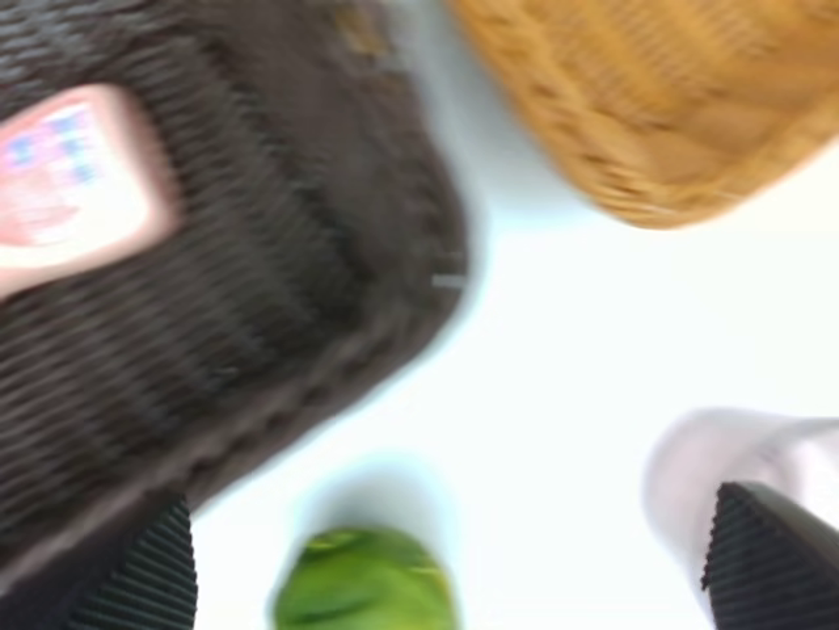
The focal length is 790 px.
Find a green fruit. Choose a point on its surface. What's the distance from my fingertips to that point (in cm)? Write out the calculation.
Where the fingertips would meet: pixel (448, 513), depth: about 12.4 cm
Green fruit: pixel (357, 578), depth: about 23.0 cm
Forward = object depth - fingertip depth = 23.0 - 12.4 = 10.6 cm
Right of the fingertips: about -2.3 cm
Down from the fingertips: about 4.4 cm
Straight-line distance = sqrt(forward^2 + right^2 + down^2) = sqrt(10.6^2 + (-2.3)^2 + 4.4^2) = 11.7 cm
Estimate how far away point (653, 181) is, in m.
0.230
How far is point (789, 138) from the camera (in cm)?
22.9
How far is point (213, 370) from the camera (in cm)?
27.1
